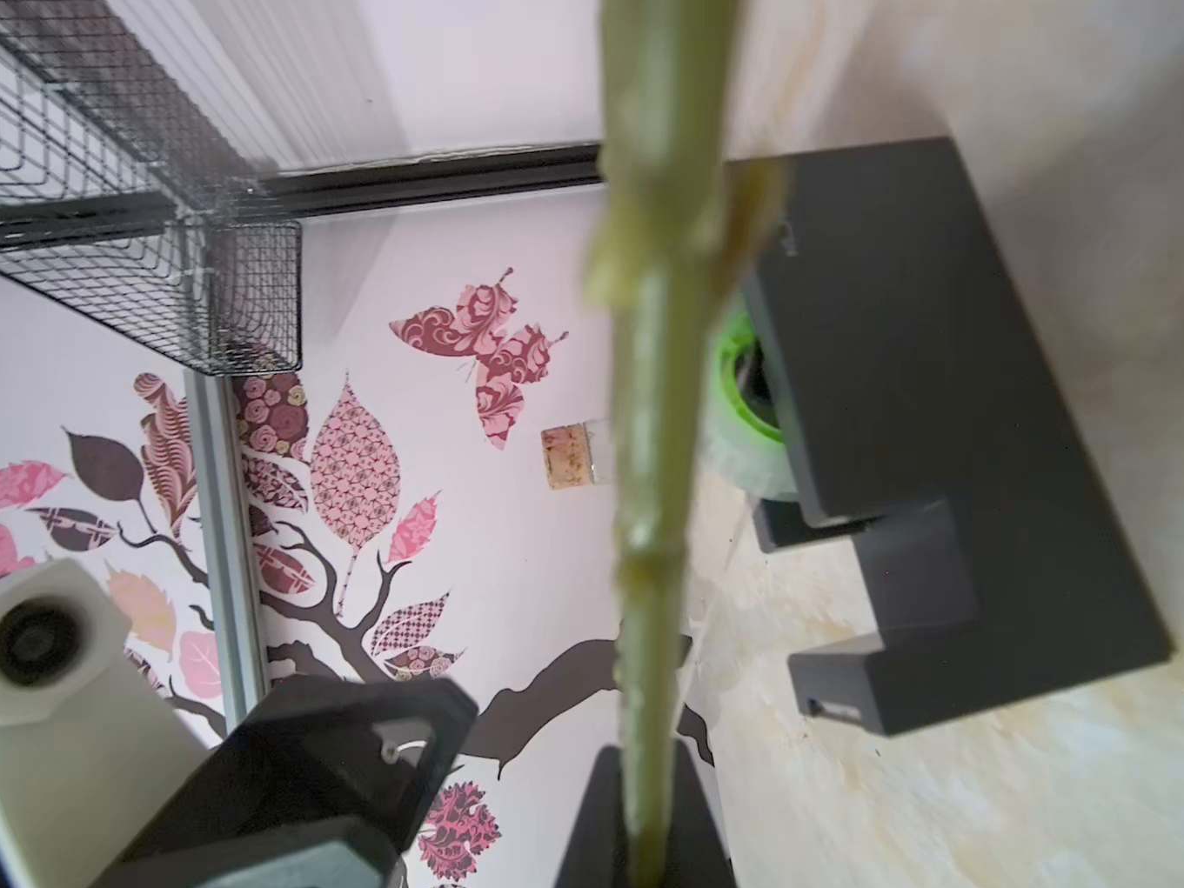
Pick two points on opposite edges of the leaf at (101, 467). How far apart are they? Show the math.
True size ≈ 6.6 cm
Edge pixels: (73, 464), (142, 473)
Size in the image = √((142 − 73)² + (473 − 464)²) = 70 px
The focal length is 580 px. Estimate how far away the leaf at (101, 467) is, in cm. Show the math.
Distance = focal length × true size ÷ size in the image = 580 × 6.6 ÷ 70 = 54.7 cm
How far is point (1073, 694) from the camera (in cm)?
13.2
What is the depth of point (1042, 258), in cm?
12.4
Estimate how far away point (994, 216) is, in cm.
13.5
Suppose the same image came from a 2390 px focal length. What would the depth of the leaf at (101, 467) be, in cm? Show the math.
Distance = focal length × true size ÷ size in the image = 2390 × 6.6 ÷ 70 = 225.3 cm
